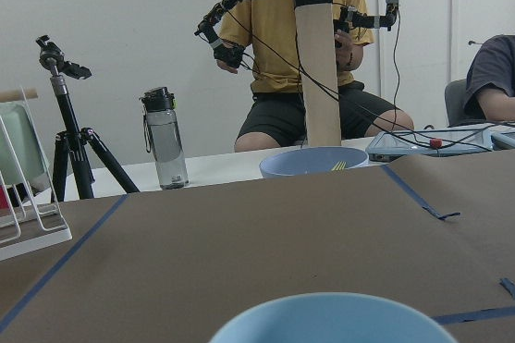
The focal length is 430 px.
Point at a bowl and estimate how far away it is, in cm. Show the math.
Position in the image: (311, 160)
Opposite edges: (260, 166), (366, 153)
Apparent span = √((366 − 260)² + (166 − 153)²) = 107 px
Physical span ≈ 19.5 cm
Distance from the camera = focal length × physical span ÷ apparent span = 430 × 19.5 ÷ 107 = 78.4 cm
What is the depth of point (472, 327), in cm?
29.0
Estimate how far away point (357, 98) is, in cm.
155.2
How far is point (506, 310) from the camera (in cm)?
30.5
